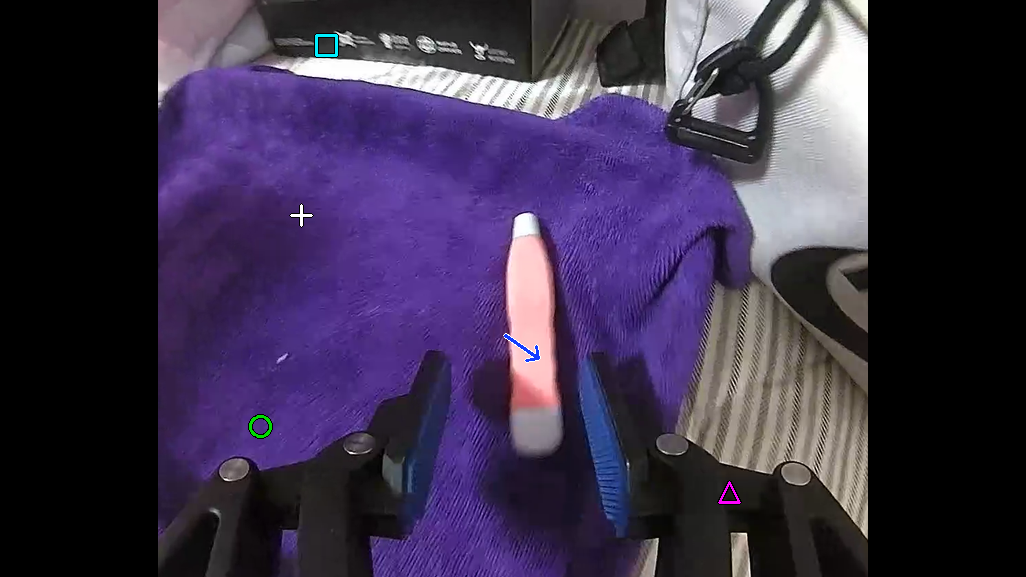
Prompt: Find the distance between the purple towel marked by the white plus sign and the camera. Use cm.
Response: 17.8 centimeters

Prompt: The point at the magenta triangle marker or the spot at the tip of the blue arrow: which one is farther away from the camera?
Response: the spot at the tip of the blue arrow

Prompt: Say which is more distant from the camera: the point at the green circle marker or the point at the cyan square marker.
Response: the point at the cyan square marker

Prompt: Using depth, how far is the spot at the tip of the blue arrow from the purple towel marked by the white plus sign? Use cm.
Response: 12.8 centimeters

